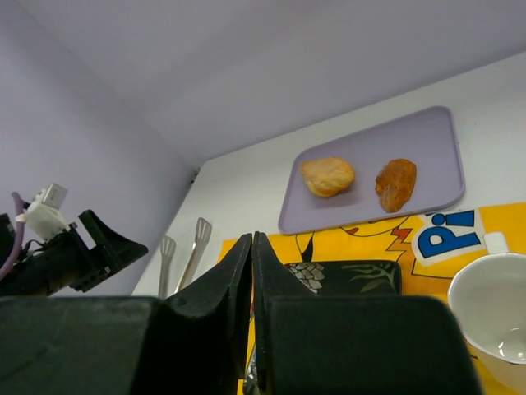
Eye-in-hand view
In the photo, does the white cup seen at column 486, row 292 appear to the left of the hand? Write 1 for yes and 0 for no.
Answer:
0
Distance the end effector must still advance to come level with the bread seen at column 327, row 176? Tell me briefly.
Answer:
11.4 in from the fingertips.
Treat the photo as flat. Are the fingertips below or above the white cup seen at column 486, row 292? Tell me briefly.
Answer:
The fingertips appear above the white cup seen at column 486, row 292 in the photo.
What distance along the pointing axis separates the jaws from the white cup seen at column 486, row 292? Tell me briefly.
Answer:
1.3 in ahead.
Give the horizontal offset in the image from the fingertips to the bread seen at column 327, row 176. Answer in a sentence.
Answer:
I'd say 4.3 in right.
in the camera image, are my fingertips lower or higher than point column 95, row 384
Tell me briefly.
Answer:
In the camera image, the fingertips appear higher than point column 95, row 384.
